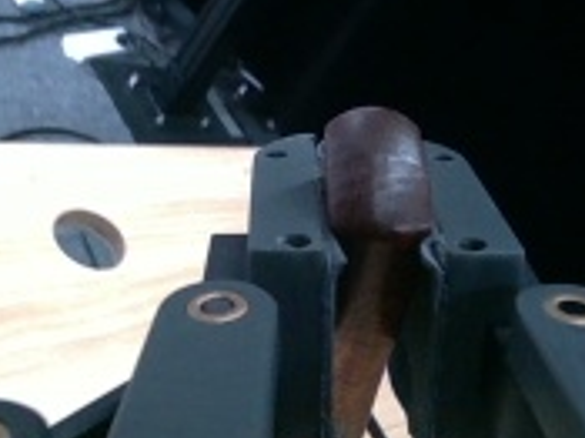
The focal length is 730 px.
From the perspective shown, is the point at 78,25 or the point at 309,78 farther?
the point at 78,25

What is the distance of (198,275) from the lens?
516 millimetres

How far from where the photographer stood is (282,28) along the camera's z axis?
5.398ft

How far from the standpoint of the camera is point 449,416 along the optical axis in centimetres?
9.0

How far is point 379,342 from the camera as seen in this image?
0.100m

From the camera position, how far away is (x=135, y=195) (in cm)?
53.7

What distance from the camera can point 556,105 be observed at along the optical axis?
1264 millimetres

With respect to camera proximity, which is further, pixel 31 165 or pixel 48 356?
pixel 31 165

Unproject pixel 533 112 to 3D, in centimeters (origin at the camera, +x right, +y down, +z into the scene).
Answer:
(43.3, -19.2, 129.3)

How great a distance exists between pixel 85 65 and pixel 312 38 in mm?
585

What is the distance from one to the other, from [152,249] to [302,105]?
118.6 centimetres

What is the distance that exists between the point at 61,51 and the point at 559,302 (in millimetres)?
1832

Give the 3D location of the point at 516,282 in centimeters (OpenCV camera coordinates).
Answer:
(2.6, 0.7, 8.3)

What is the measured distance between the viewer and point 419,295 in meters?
0.091

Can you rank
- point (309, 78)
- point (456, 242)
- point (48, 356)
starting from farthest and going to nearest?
point (309, 78), point (48, 356), point (456, 242)

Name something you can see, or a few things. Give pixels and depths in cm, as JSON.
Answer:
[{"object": "brown wooden-handled utensil", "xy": [372, 249], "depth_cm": 8.9}]

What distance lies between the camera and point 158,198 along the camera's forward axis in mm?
548

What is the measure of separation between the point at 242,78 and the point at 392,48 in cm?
61.1
